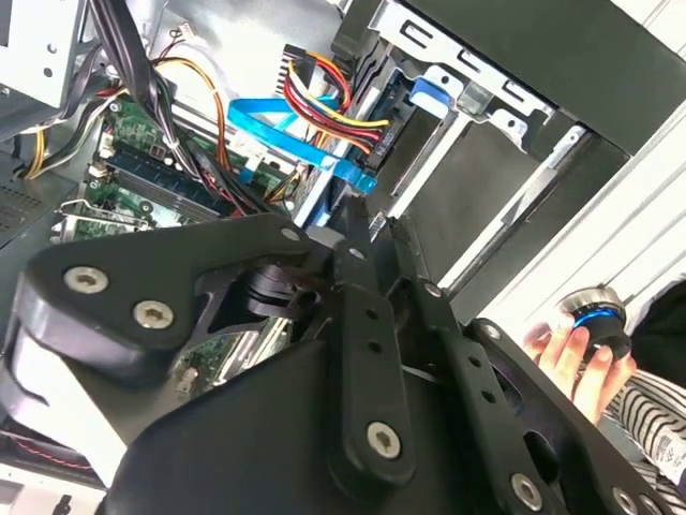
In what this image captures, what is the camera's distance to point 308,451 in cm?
6.3

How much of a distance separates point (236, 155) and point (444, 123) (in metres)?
0.18

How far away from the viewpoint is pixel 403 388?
7.4 cm

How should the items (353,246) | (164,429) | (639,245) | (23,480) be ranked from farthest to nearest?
(639,245), (23,480), (353,246), (164,429)

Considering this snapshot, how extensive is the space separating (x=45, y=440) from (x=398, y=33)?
0.37 m

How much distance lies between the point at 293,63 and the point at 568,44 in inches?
4.37

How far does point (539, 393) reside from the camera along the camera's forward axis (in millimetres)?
100

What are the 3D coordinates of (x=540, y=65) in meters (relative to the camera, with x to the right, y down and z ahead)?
(0.074, -0.070, 0.156)

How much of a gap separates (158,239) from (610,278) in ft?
1.53

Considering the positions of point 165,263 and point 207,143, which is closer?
point 165,263

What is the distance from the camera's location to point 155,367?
2.58 inches

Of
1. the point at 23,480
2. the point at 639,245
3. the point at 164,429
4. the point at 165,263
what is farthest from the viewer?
the point at 639,245

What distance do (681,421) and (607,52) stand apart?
0.73 metres

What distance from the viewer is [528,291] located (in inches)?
17.27

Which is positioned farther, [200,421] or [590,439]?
[590,439]

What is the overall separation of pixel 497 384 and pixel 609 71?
13.6cm

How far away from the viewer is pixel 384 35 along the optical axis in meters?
0.15

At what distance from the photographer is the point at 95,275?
0.228 ft

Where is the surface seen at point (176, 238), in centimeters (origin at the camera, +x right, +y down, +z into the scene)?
(-3.4, -0.3, 8.7)

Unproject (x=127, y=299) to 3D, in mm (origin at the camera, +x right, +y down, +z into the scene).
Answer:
(-34, 7, 68)

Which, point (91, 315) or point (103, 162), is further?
point (103, 162)

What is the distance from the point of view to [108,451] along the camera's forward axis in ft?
0.20

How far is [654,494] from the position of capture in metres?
0.08
